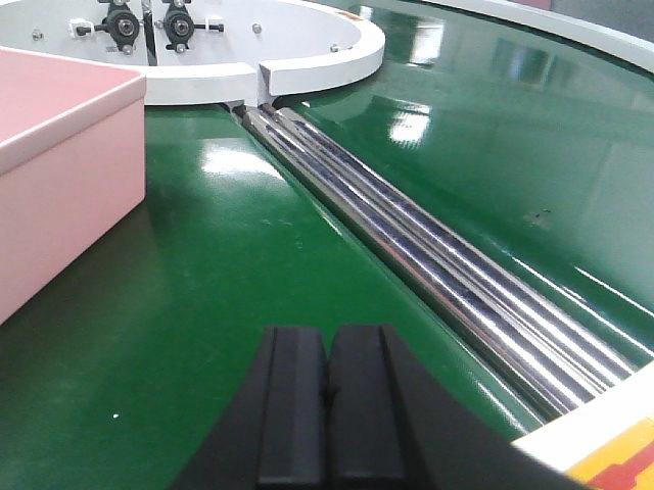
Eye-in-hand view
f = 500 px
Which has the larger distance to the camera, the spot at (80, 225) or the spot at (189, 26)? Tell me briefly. The spot at (189, 26).
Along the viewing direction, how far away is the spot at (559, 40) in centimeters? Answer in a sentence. The depth is 110.6 cm.
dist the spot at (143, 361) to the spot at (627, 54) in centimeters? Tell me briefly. approx 107.3 cm
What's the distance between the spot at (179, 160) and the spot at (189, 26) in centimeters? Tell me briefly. About 66.9 cm apart.
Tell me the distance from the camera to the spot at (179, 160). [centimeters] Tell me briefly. Looks like 48.0 cm.
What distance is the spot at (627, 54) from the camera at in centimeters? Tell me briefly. About 99.3 cm from the camera.
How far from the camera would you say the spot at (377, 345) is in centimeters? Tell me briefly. Depth: 10.6 cm.
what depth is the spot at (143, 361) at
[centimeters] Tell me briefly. Roughly 28.0 cm from the viewpoint.
